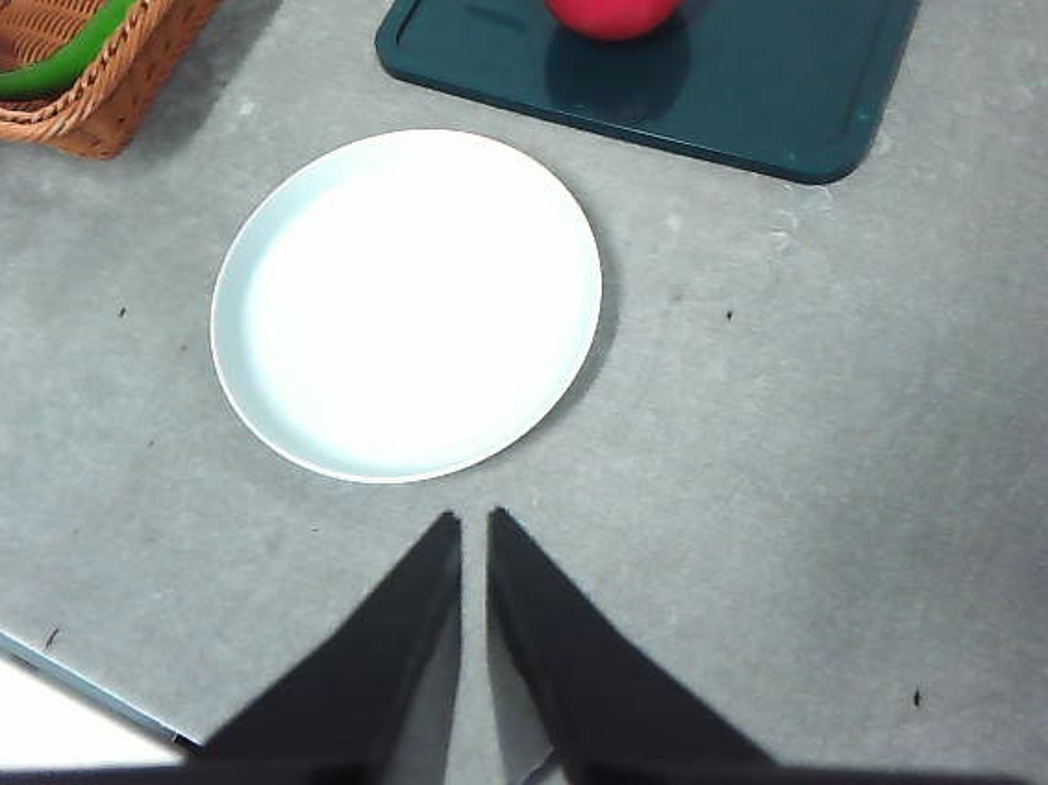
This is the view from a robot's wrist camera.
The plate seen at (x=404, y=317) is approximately 18.6 cm in width.
